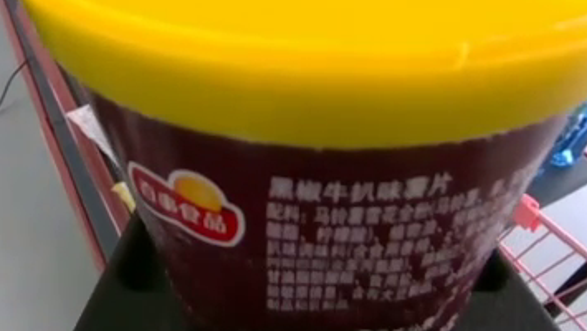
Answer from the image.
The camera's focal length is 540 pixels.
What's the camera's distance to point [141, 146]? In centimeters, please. About 5.1 cm from the camera.
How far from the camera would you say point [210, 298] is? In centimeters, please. Looks like 6.8 cm.
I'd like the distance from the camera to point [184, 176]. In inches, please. 2.0 in or so.
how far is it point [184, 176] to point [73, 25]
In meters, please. 0.017 m or so.
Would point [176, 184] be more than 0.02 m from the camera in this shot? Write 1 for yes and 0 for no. 1
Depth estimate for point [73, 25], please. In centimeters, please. 4.2 cm.
